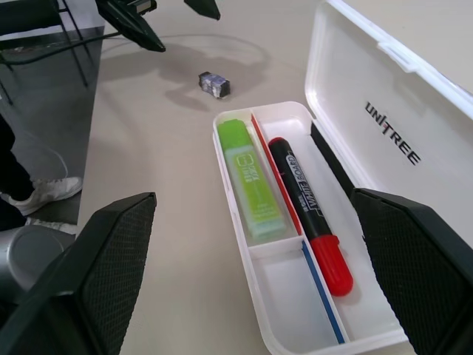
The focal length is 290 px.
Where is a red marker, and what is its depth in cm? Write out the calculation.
Location: (310, 214)
Endpoints: (300, 220), (321, 211)
Apparent size = sqrt((321 - 300)^2 + (220 - 211)^2) = 23 px
True size ≈ 1.5 cm
Depth = focal length * true size / apparent size = 290 * 1.5 / 23 = 18.9 cm
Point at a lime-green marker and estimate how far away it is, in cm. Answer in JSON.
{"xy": [250, 182], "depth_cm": 20.9}
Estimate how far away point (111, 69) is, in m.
0.381
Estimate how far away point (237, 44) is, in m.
0.402
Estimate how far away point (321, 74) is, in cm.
23.0
